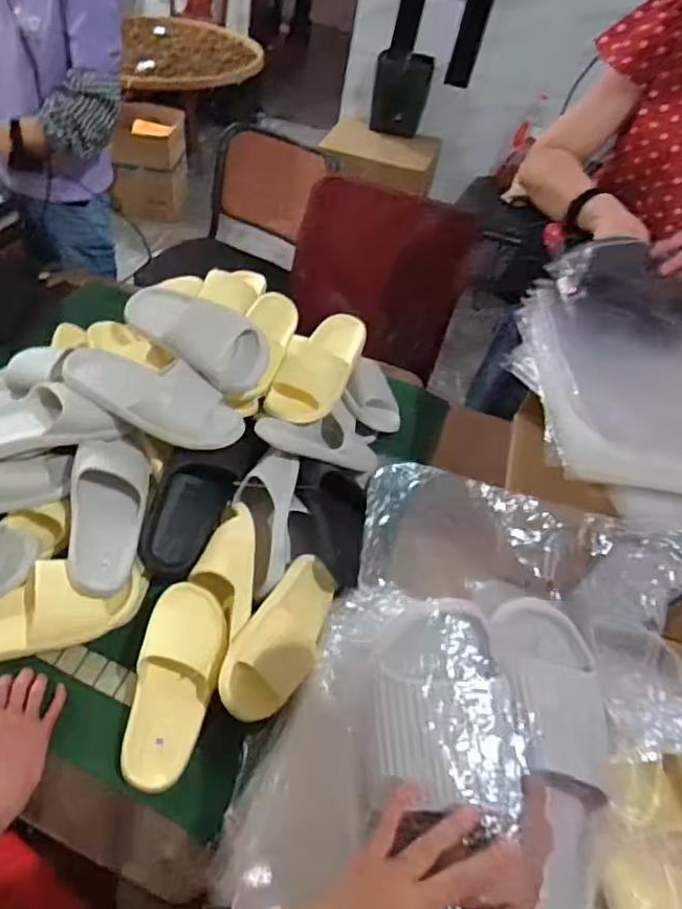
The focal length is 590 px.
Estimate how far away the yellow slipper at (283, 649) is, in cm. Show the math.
Edges: (332, 577), (227, 712)
Actual size across the view ≈ 21.3 cm
Size in the image = √((332 − 227)² + (712 − 577)²) = 171 px
Depth = focal length × actual size ÷ size in the image = 590 × 21.3 ÷ 171 = 73.5 cm
